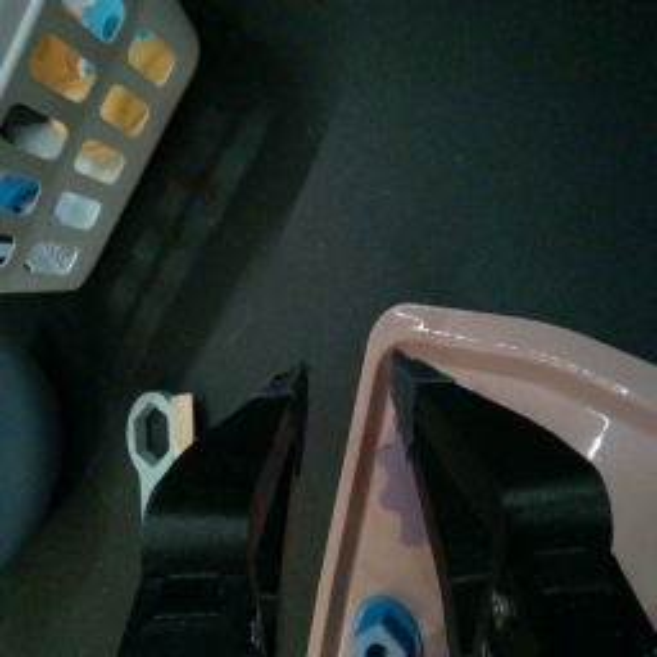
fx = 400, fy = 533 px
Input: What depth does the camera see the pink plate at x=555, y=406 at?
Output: Approx. 17.6 centimeters.
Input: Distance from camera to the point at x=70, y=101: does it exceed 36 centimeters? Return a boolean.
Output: False
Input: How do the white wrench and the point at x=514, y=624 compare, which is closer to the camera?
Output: The point at x=514, y=624.
